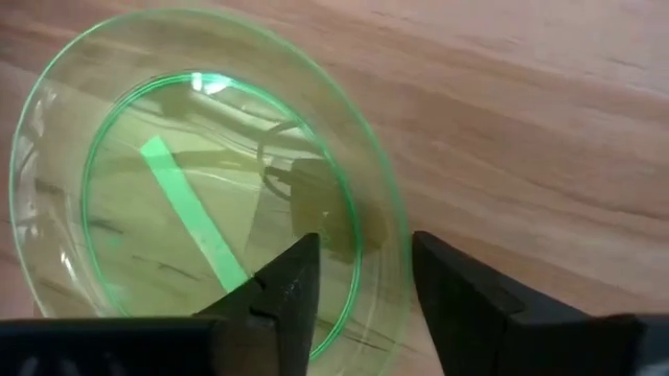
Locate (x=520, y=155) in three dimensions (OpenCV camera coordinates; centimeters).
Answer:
(5.1, -1.0, 9.7)

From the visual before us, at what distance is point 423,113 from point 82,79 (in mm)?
128

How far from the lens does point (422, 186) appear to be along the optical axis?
0.347ft

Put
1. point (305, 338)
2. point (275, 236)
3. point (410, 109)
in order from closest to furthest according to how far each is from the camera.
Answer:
1. point (305, 338)
2. point (410, 109)
3. point (275, 236)

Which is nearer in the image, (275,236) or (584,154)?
(584,154)

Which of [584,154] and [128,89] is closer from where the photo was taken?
[584,154]

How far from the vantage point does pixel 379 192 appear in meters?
0.110

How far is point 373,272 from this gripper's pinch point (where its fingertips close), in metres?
0.012

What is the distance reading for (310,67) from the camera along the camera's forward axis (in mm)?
107

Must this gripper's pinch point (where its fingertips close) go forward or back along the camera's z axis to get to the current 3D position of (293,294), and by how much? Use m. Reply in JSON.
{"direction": "back", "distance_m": 0.041}

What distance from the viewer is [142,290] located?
14.3 cm

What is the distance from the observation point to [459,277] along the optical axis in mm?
77

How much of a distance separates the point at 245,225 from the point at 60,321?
0.289 ft

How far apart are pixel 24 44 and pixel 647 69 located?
0.209 m

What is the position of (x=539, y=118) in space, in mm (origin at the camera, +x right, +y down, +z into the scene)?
(55, -20, 94)

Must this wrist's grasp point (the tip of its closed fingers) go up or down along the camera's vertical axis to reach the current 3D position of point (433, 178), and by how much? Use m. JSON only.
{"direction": "up", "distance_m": 0.022}

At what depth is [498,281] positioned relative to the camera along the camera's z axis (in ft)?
0.234

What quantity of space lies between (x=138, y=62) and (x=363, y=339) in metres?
0.129

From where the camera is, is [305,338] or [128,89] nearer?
[305,338]

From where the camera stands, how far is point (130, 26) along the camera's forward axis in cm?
11.9

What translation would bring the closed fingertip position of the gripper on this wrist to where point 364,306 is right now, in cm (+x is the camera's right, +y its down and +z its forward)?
(-0.3, 2.3, 1.0)

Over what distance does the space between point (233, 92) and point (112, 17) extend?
5.4 cm

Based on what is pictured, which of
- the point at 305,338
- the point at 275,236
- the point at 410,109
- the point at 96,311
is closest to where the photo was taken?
the point at 305,338

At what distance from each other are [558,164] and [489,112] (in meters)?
0.024

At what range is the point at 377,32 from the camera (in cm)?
10.0

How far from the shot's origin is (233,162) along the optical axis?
0.120 metres

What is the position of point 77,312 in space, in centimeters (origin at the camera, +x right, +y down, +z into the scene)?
(-12.2, 5.7, 15.5)
